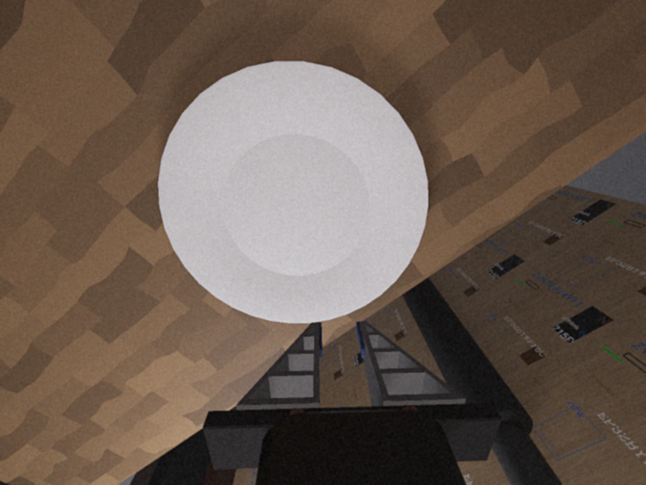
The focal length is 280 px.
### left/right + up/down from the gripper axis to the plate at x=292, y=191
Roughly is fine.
4 centimeters to the left; 3 centimeters up

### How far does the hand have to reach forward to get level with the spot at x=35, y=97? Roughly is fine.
18 centimeters

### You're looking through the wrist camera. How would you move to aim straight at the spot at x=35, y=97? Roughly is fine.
27 centimeters to the left; 12 centimeters up

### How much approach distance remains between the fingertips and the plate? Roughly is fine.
17 centimeters

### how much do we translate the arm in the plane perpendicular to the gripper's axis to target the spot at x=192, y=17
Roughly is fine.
11 centimeters to the left; 18 centimeters up

